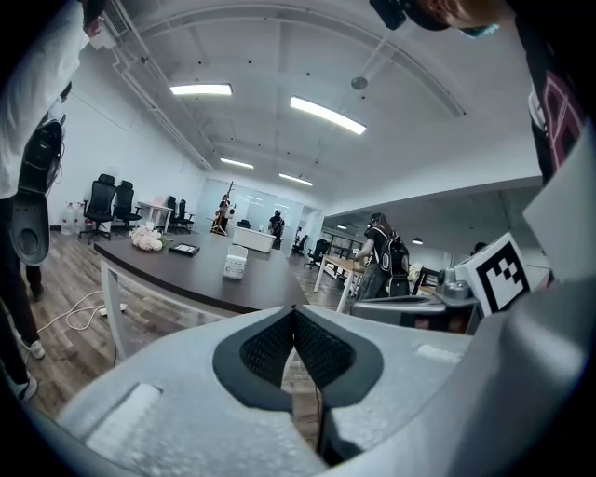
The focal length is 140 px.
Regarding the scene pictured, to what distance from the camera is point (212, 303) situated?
313 millimetres

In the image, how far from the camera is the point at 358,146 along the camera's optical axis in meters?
3.248

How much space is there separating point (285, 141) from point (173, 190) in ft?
13.028

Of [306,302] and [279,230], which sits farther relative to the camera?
[279,230]

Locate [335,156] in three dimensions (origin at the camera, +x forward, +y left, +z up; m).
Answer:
(4.020, -1.299, 2.532)

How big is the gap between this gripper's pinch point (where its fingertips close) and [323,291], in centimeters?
298.0

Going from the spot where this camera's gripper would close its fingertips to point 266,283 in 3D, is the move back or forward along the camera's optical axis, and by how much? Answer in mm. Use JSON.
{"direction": "forward", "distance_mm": 410}

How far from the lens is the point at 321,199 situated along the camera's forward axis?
555.6 centimetres

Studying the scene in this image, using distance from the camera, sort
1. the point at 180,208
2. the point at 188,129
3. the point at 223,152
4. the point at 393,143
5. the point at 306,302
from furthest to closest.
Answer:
the point at 223,152
the point at 180,208
the point at 188,129
the point at 393,143
the point at 306,302

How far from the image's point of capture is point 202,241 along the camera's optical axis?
85.8 centimetres

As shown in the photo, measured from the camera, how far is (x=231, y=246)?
1.670 ft

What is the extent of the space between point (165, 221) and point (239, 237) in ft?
13.613

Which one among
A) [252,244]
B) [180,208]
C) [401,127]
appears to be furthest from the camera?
[180,208]

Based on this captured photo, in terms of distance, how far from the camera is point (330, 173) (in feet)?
17.055

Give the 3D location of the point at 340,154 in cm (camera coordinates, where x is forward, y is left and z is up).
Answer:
(384.7, -139.8, 250.3)

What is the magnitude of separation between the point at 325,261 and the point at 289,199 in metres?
3.446

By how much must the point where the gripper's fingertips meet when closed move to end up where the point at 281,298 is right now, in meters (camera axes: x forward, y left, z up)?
(0.321, 0.050, -0.150)

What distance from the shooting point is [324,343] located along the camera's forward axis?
0.066 m

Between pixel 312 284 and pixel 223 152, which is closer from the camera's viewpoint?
pixel 312 284

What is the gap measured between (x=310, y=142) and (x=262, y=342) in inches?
183.29

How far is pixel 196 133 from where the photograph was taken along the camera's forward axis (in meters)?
3.434

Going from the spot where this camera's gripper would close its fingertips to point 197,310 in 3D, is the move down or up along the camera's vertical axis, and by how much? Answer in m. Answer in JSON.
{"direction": "down", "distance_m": 0.153}

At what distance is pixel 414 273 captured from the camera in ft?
5.487

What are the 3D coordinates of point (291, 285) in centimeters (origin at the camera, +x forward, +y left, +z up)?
(57.0, 1.2, -20.9)

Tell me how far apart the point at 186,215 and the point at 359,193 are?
599.0cm

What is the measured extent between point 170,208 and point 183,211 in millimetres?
545

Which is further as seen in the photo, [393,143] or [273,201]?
[273,201]
